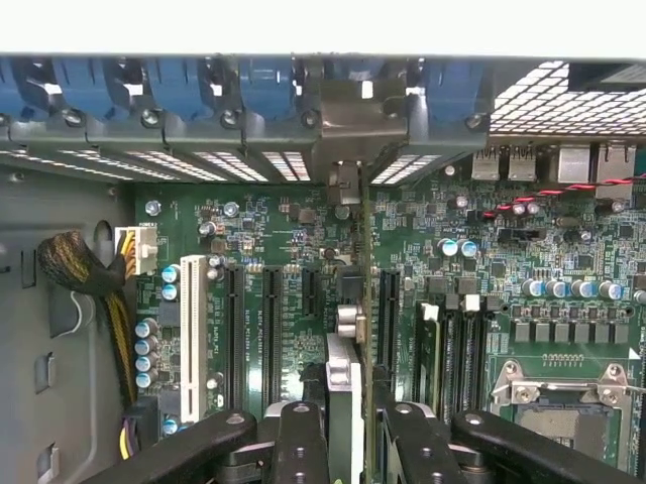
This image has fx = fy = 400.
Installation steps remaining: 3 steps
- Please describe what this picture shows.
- The picture shows a black gripper inside an open computer case, above a green motherboard with expansion slots, a processor socket and cables.
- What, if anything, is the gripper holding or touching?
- The gripper appears to be holding an upright expansion card seen edge-on.
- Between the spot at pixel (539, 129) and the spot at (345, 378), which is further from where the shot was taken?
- The farther one is the spot at pixel (539, 129).
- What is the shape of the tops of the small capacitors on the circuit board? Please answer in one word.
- Round
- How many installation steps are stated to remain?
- 3 steps
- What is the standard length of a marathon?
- A standard marathon is 42.195 kilometres long.
